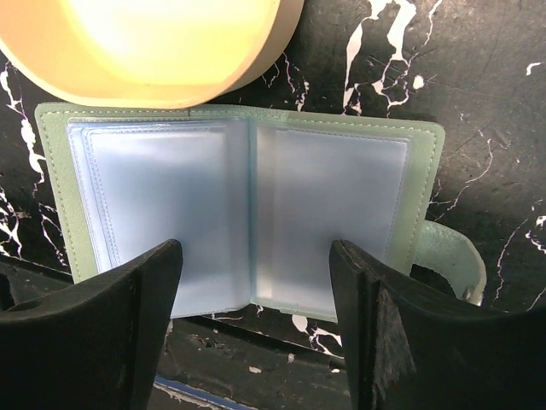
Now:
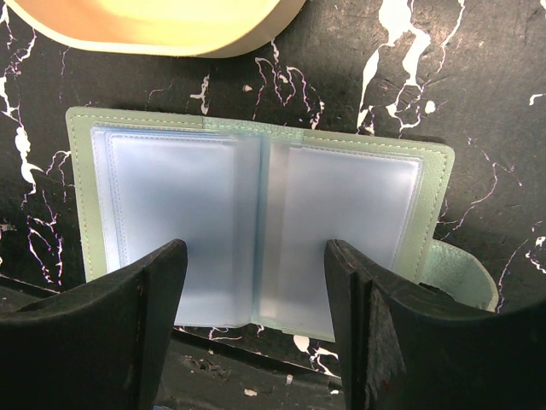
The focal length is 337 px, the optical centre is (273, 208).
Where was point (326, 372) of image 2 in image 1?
[325, 352]
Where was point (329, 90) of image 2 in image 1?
[313, 69]
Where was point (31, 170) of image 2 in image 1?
[38, 160]
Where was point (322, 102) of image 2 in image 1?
[306, 82]
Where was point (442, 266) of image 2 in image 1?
[436, 247]
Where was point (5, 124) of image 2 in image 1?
[10, 116]
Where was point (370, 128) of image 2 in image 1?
[357, 107]
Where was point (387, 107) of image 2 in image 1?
[373, 84]
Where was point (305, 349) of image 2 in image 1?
[304, 329]
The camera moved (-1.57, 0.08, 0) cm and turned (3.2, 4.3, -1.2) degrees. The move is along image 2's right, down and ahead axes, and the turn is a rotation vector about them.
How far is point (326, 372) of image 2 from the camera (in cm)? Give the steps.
In image 1: (325, 352)
Lens distortion: small
Corrected for the turn = (325, 352) rotated by (-3.2, -4.3, 1.2) degrees = (297, 374)
Shift in x = 297 − 326 = -29 px
Pixels from centre = 297 − 273 = 24 px
Depth = (focal length × move right − pixels from centre × move ahead) ÷ shift = (337 × (-1.57) − 24 × 0) ÷ (-29) = (-529.09 − 0) ÷ (-29) = -529.09 ÷ (-29) = 18.2 cm
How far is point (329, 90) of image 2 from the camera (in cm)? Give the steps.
In image 1: (313, 69)
Lens distortion: small
Corrected for the turn = (313, 69) rotated by (-3.2, -4.3, 1.2) degrees = (290, 92)
Shift in x = 290 − 329 = -39 px
Pixels from centre = 290 − 273 = 17 px
Depth = (focal length × move right − pixels from centre × move ahead) ÷ shift = (337 × (-1.57) − 17 × 0) ÷ (-39) = (-529.09 − 0) ÷ (-39) = -529.09 ÷ (-39) = 13.6 cm
